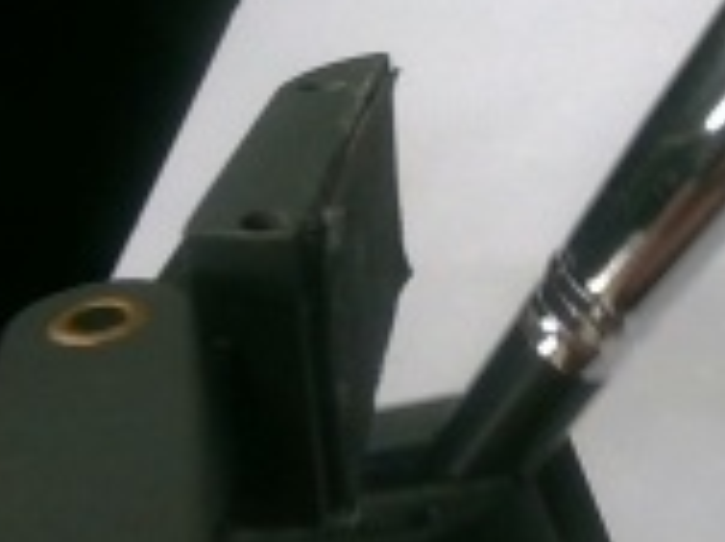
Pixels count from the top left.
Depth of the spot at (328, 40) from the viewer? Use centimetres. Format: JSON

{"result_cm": 44.4}

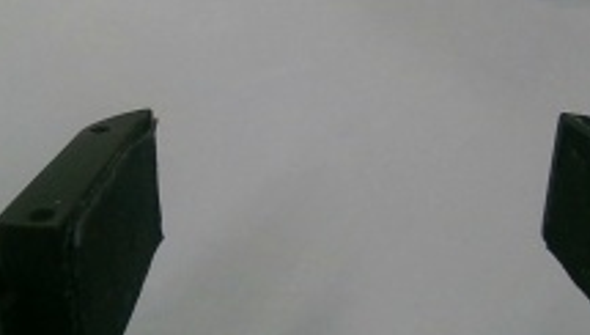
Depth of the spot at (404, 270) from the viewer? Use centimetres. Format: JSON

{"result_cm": 20.0}

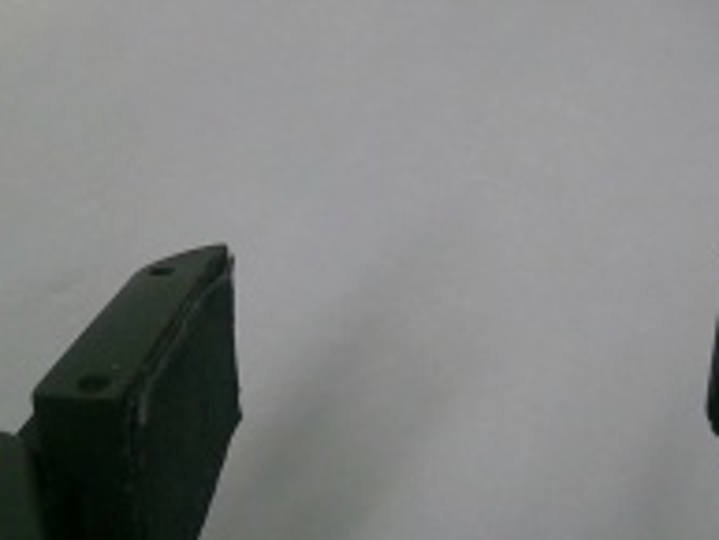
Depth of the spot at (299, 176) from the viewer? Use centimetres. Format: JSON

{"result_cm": 16.5}

